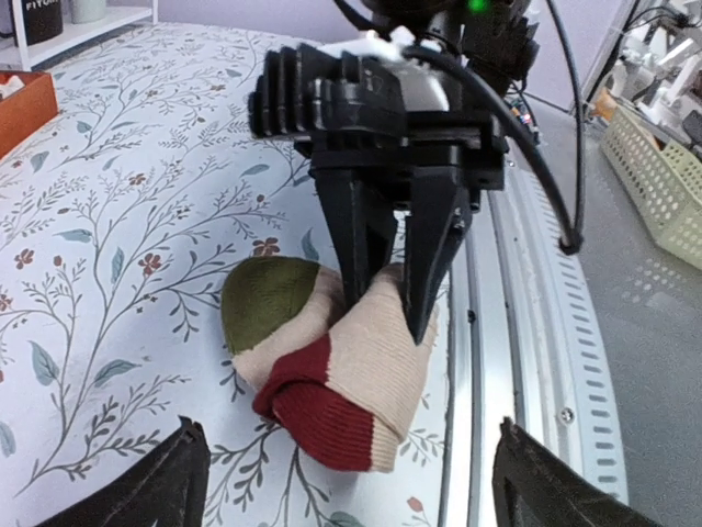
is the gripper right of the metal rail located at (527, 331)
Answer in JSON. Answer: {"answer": false}
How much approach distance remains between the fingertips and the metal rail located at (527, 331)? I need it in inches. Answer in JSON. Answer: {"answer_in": 4.8}
